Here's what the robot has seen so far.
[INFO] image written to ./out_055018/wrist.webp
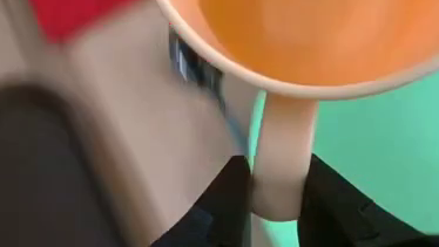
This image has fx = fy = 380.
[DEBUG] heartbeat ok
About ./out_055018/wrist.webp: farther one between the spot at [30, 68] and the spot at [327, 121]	the spot at [30, 68]
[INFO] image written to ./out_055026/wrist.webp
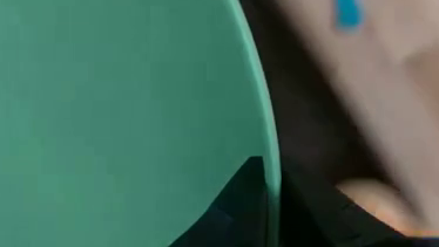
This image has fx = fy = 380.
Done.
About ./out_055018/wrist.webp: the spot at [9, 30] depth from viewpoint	37.9cm
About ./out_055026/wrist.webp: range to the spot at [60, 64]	14.9cm
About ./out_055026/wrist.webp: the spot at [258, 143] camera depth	10.6cm
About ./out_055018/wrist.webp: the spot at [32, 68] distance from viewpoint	36.7cm
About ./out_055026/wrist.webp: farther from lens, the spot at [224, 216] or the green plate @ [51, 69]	the green plate @ [51, 69]
